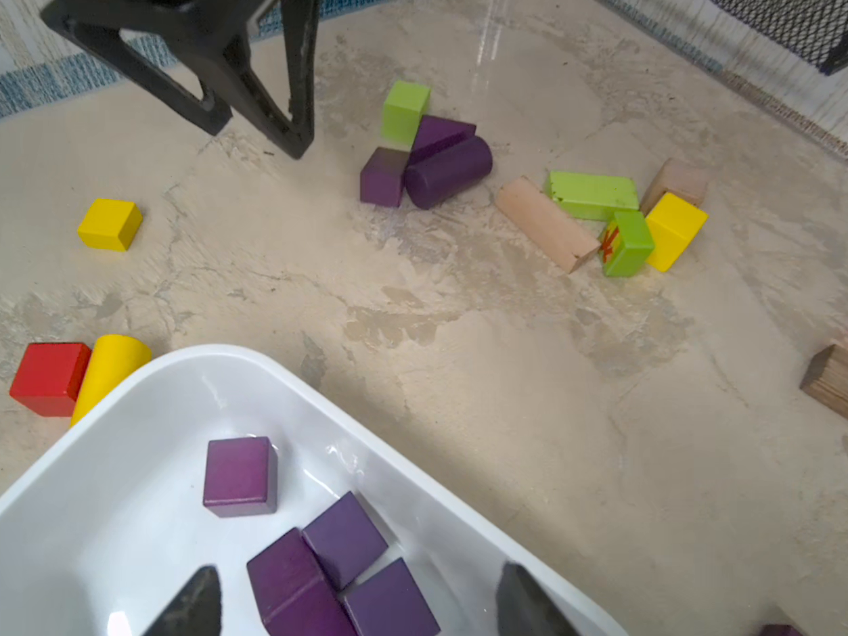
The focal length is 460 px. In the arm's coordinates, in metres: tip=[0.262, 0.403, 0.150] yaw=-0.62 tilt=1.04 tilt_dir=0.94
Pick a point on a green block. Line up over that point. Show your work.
Green block: pixel (405, 109)
Going straight down, the gripper lands at: (357, 628)
Error right in the image: about 0.031 m
Error up in the image: about 0.320 m
Image right, in the arm's axes = (cos(yaw), sin(yaw)) = (cos(-0.62), sin(-0.62)) = (0.814, -0.581)
Image up, in the arm's axes = (-sin(yaw), cos(yaw)) = (0.581, 0.814)
Move = error right * image right + error up * image up = 0.031 * (0.814, -0.581) + 0.320 * (0.581, 0.814) = (0.211, 0.242) m
Target = tip + move = (0.262, 0.403) + (0.211, 0.242) = (0.473, 0.645) m
Distance to move = sqrt(0.211^2 + 0.242^2) = 0.321 m
Lined up to begin with (within 0.02 m)? 0.321 >= 0.02, so no
